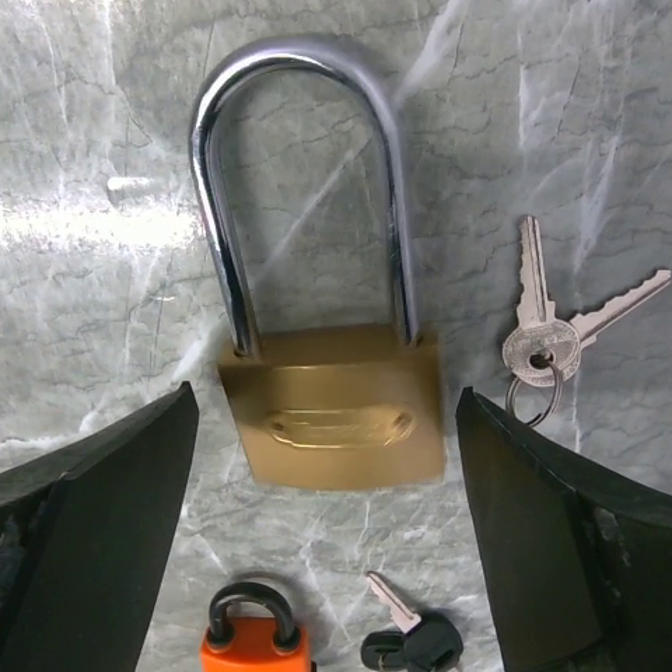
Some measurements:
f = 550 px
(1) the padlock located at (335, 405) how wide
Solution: 4.6 cm
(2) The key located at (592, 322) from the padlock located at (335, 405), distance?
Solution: 6.9 cm
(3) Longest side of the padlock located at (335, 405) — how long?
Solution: 11.3 cm
